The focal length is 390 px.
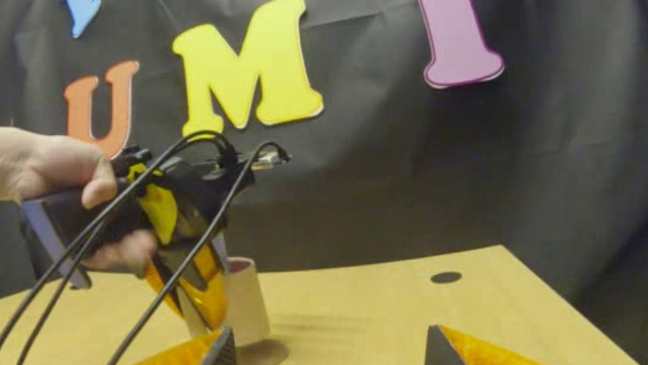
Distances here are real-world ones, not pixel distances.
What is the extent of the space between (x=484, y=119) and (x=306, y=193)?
374 millimetres

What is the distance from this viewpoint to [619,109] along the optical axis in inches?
21.67

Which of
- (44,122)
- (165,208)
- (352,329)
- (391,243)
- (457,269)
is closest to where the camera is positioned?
(165,208)

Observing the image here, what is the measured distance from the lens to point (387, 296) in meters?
0.534

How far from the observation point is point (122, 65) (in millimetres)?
927

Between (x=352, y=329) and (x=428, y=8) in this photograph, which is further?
(x=428, y=8)

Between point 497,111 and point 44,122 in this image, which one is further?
point 44,122

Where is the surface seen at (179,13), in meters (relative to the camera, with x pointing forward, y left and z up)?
(0.856, 0.379, 0.491)

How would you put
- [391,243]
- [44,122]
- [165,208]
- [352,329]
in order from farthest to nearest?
[44,122]
[391,243]
[352,329]
[165,208]

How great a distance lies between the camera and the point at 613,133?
0.561 metres

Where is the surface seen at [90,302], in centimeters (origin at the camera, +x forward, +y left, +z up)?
(65.8, 48.9, -29.0)

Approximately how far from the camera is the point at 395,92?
0.675 m

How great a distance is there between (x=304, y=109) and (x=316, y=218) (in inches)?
9.61

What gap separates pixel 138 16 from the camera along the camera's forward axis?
2.979 feet

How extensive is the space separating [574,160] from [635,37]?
1.078ft

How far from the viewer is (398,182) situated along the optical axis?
2.301ft

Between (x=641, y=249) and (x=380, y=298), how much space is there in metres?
0.547

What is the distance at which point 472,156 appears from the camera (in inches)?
25.84

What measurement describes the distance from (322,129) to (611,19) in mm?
655

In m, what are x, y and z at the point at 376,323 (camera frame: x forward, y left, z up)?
(0.448, -0.064, -0.201)

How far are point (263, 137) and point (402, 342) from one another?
1.768 feet

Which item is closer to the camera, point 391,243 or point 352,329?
point 352,329

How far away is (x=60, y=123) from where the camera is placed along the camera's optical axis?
1.033 metres
